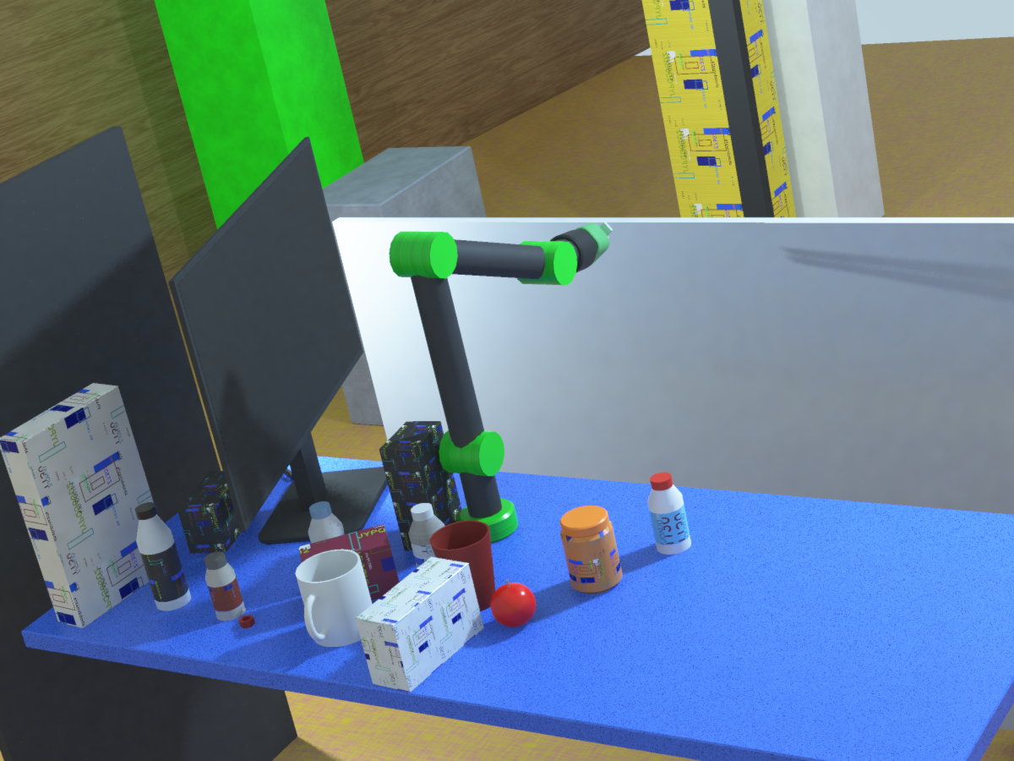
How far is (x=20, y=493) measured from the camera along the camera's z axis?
9.338 ft

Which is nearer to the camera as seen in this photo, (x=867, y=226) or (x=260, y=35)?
(x=867, y=226)

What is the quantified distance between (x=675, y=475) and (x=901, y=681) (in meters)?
1.06

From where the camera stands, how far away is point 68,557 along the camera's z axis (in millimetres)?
2872

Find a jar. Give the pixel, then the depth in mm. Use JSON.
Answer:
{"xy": [590, 550], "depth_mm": 2656}

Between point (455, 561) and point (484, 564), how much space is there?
42 millimetres

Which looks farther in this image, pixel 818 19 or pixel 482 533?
pixel 818 19

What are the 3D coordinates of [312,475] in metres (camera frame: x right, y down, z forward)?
(-0.302, 0.147, 3.081)

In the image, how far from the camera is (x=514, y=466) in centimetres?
355.8

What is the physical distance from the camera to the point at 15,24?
5.69 meters

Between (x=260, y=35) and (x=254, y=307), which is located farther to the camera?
(x=260, y=35)

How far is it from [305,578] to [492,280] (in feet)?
2.76

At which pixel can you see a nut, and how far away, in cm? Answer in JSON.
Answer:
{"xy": [247, 621], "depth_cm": 279.8}

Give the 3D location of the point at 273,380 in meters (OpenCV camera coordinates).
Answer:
(-0.346, -0.001, 2.942)

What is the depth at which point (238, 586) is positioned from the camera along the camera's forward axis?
2840 mm

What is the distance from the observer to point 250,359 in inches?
112.86

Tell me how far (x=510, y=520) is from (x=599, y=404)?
21.68 inches

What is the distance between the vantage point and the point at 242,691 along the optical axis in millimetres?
3537

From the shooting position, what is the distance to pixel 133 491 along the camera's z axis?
2961mm
